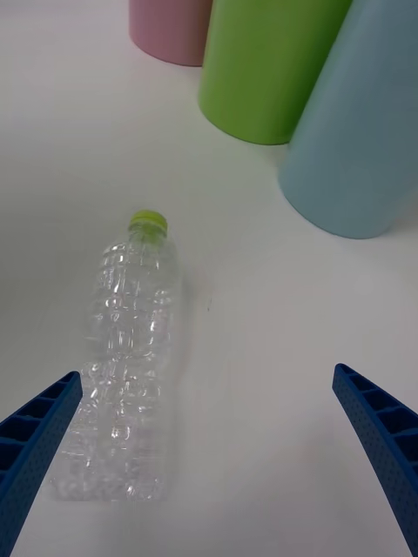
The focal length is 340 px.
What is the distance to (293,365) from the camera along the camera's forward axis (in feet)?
0.93

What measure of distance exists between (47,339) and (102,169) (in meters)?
0.19

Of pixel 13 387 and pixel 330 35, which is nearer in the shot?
pixel 13 387

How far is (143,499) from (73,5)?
0.65 meters

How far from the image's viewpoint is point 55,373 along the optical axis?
244 millimetres

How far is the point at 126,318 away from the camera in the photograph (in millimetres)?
221

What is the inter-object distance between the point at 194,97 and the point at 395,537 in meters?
0.50

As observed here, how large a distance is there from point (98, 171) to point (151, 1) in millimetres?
261

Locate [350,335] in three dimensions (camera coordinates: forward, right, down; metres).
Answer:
(0.311, 0.132, 0.050)

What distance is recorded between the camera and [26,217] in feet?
1.01

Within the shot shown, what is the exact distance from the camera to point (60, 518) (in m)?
0.20

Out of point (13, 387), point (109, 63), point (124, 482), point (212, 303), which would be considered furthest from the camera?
point (109, 63)

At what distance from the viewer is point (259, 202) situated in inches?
14.77

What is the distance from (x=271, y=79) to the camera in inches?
14.05

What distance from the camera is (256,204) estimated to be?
0.37 m

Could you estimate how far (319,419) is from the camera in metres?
0.27

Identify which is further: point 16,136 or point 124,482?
point 16,136

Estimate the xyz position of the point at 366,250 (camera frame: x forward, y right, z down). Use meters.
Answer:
(0.370, 0.175, -0.033)

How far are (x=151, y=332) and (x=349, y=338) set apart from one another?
0.600 feet

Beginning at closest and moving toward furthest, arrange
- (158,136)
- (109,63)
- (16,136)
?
(16,136) → (158,136) → (109,63)

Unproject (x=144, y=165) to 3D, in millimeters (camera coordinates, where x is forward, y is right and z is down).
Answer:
(369, -65, -124)

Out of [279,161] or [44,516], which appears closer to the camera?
[44,516]

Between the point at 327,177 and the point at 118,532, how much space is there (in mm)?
329
